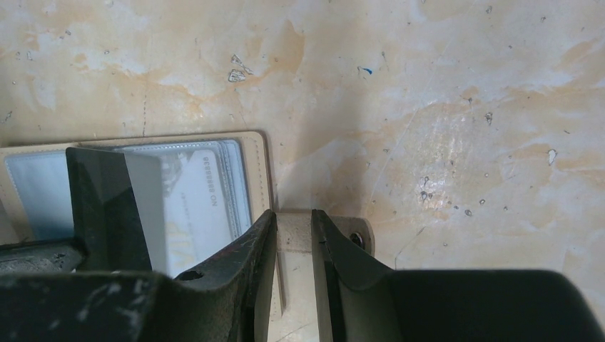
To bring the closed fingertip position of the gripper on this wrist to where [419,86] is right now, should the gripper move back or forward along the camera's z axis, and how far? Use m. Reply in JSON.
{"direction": "back", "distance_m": 0.021}

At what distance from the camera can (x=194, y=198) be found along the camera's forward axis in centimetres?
15.4

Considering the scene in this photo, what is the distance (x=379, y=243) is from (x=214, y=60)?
117 millimetres

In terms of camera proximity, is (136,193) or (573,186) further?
(136,193)

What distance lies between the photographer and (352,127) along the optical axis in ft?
0.453

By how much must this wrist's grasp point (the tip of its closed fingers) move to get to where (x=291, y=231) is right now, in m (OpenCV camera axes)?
(-0.002, 0.010, 0.009)

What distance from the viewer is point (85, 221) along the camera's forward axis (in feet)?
0.536

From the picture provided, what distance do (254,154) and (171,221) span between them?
0.185 ft

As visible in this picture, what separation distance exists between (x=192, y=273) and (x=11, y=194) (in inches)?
6.85

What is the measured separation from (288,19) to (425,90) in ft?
0.214

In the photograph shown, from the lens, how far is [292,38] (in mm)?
133

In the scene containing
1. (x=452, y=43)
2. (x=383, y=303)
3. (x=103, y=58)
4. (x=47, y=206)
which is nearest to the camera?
(x=383, y=303)

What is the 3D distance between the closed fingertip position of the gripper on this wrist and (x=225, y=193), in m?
0.037

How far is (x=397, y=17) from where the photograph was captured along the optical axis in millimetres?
123

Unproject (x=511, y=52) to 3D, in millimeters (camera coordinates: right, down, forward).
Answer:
(82, -47, 119)

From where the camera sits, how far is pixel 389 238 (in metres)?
0.149

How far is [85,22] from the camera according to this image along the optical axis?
0.486 feet

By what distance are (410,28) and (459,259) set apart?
0.106 m

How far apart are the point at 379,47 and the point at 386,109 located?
0.084 ft

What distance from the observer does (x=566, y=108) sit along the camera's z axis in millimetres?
120

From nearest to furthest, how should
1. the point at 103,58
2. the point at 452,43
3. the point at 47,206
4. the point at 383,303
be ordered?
the point at 383,303, the point at 452,43, the point at 103,58, the point at 47,206

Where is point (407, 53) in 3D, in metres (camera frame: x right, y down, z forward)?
(0.043, -0.049, 0.126)

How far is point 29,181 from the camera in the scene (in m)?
0.169

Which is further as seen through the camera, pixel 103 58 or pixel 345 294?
pixel 103 58

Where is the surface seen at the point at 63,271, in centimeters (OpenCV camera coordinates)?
(-12.8, 5.3, 16.3)

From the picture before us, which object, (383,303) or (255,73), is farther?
(255,73)

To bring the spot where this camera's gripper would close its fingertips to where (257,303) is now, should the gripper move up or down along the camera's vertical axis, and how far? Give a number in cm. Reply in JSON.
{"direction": "down", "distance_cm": 1.8}
